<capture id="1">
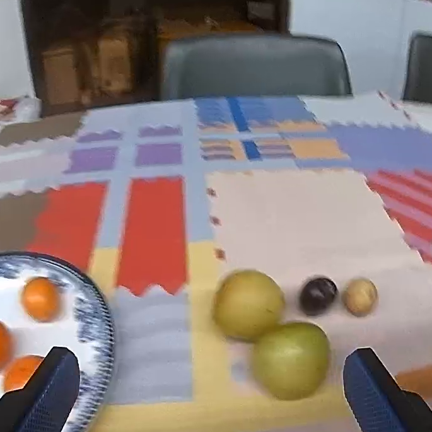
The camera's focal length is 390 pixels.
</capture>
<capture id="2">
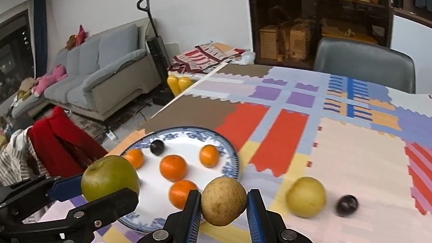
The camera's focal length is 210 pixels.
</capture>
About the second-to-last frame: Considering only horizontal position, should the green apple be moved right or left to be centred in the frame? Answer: left
